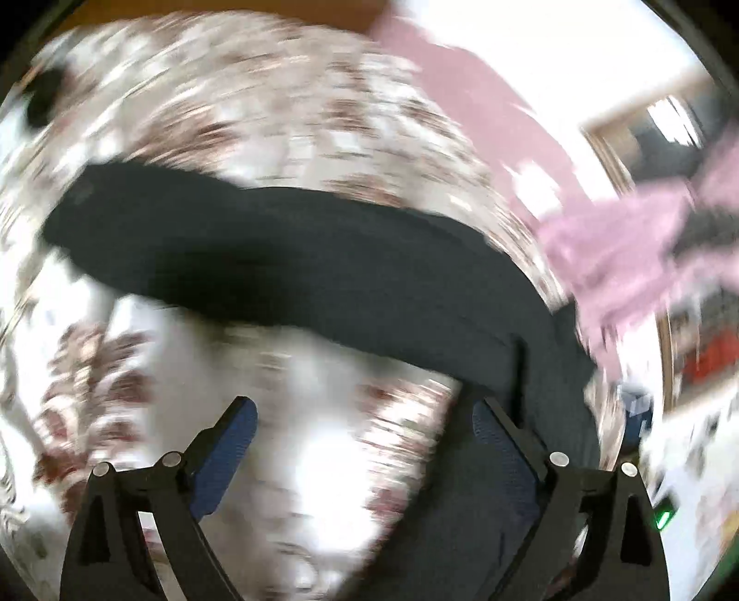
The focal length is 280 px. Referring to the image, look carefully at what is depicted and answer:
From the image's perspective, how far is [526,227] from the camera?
0.969 metres

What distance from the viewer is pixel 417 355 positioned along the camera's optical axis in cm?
18.7

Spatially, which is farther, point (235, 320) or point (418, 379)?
point (418, 379)

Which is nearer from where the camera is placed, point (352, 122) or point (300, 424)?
point (300, 424)

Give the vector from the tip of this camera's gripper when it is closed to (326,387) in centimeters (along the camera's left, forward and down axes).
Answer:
(2.0, 1.9, 0.0)

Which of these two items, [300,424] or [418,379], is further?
[418,379]

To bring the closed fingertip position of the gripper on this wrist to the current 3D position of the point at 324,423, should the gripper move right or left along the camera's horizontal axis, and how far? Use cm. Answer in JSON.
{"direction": "left", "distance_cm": 2.1}

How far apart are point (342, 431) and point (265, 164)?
12.05 inches

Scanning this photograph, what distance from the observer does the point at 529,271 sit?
2.361 feet

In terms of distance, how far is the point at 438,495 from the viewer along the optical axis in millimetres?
146

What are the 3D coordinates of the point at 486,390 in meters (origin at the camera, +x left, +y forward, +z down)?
(-0.093, 0.201, 0.052)

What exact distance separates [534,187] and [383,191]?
879 millimetres

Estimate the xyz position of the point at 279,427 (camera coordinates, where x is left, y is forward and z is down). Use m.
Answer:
(0.041, 0.126, 0.050)

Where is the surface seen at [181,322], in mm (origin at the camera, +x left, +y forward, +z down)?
(113, 150, 0)

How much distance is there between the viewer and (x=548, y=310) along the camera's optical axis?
0.384 meters

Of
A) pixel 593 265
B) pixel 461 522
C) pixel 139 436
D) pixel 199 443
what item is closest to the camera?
pixel 199 443

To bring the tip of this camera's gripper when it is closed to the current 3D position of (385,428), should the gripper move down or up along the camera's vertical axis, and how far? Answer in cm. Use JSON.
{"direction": "down", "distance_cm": 2.6}

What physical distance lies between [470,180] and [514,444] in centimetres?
75.8

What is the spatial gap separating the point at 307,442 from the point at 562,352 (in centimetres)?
43.6

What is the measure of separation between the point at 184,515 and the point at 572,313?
54.5 cm

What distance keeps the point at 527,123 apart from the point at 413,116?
49.9 cm

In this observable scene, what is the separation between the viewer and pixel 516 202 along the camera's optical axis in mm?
939

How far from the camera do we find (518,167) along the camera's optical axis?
85.3 centimetres

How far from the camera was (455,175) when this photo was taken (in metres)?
0.644

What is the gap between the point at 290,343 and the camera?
0.506 feet

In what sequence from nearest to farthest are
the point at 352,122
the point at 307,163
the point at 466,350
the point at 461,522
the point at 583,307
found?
the point at 461,522, the point at 466,350, the point at 307,163, the point at 352,122, the point at 583,307

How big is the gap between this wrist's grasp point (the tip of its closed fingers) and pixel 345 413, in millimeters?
25
